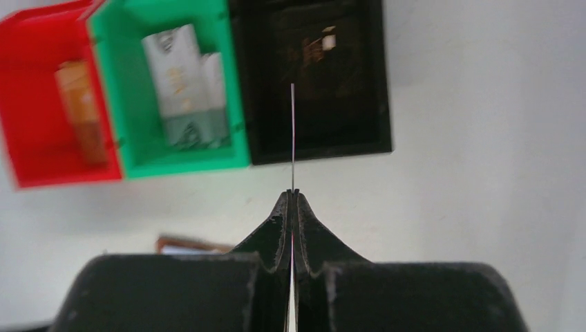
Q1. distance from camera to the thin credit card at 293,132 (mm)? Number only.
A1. 293

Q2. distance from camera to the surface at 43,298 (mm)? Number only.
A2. 414

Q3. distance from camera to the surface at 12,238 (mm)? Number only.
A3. 401

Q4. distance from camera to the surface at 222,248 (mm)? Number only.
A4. 363

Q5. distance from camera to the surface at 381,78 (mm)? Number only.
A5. 230

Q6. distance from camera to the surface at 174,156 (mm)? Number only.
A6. 296

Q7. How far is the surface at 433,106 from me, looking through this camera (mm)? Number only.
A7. 303

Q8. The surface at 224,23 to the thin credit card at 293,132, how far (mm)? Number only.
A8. 113

